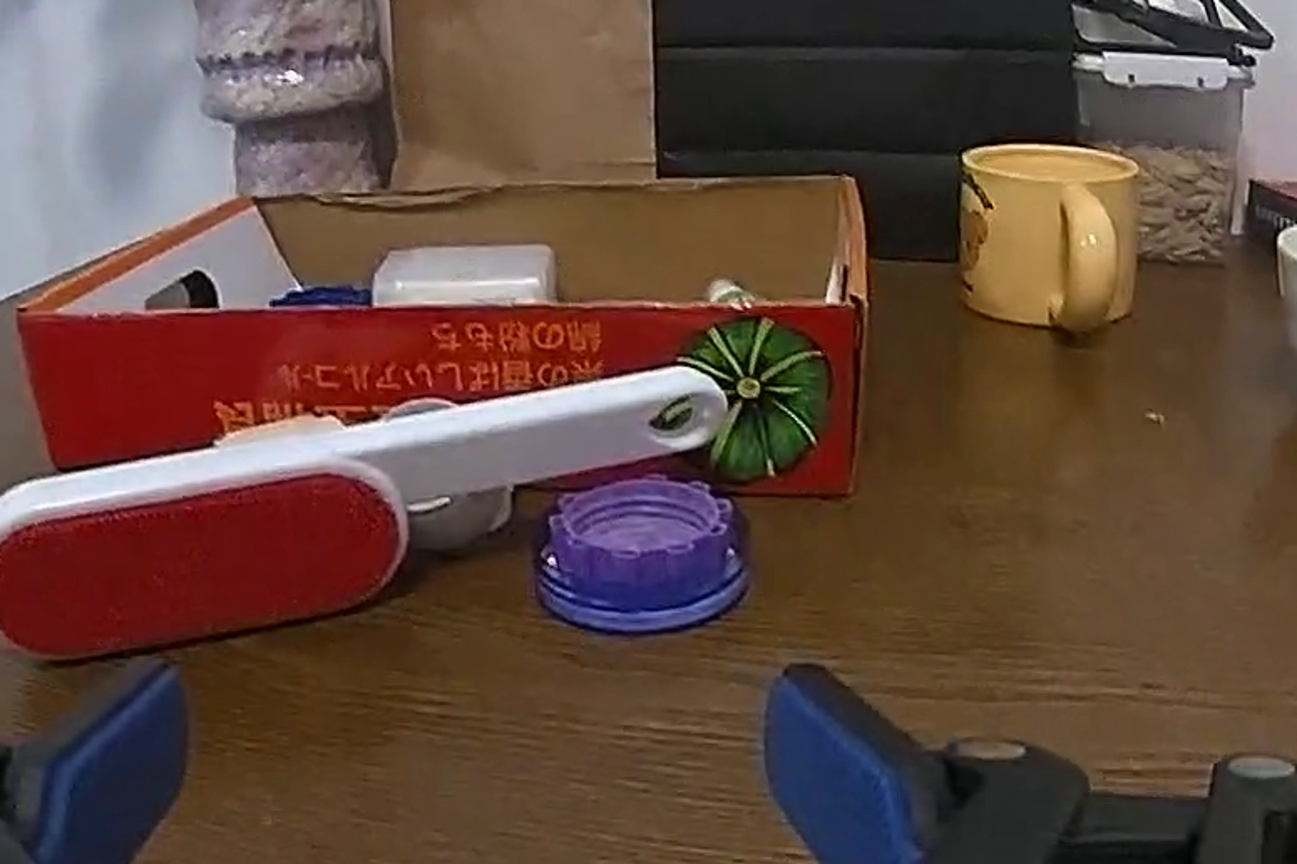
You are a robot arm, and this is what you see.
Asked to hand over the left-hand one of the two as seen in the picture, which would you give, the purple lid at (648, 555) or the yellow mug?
The purple lid

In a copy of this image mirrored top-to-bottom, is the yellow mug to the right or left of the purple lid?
Right

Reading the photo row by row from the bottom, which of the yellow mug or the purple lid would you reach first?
The purple lid

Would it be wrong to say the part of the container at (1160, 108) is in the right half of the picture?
No

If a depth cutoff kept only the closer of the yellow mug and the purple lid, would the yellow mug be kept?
No

